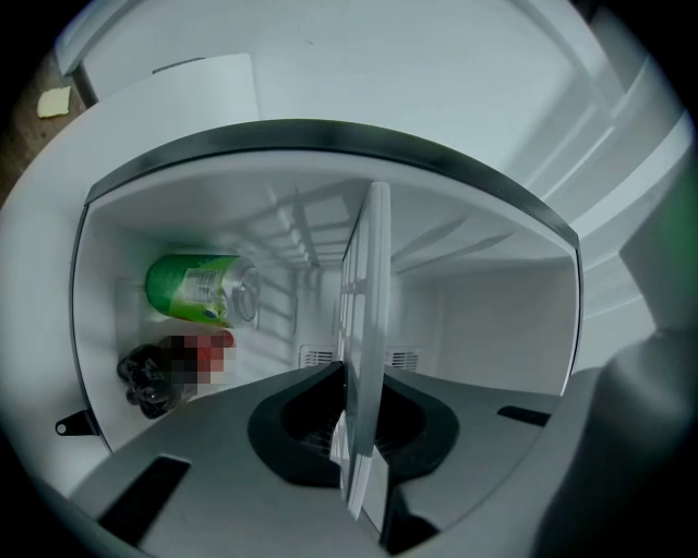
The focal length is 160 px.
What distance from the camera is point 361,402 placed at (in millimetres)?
70

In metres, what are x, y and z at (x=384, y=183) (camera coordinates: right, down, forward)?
(0.016, -0.045, 0.067)

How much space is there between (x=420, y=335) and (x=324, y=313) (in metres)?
0.165

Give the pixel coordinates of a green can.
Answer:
(197, 286)

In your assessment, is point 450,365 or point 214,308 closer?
point 214,308

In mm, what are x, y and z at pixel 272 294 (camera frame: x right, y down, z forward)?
(-116, 19, 235)

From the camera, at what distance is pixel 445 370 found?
22.7 cm

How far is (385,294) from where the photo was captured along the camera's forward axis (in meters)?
0.068

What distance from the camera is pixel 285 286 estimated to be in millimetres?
236

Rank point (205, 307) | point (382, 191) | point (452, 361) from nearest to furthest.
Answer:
point (382, 191), point (205, 307), point (452, 361)

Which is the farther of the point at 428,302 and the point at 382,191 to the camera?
the point at 428,302

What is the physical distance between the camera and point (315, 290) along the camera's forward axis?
0.242 metres

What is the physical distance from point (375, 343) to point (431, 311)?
226mm

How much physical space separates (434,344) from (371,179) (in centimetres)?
28.7

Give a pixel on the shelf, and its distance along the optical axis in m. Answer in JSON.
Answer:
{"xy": [371, 326], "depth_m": 0.069}

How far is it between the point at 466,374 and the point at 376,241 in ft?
0.816

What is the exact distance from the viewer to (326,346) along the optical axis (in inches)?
9.83

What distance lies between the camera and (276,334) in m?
0.241

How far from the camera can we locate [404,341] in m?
0.259
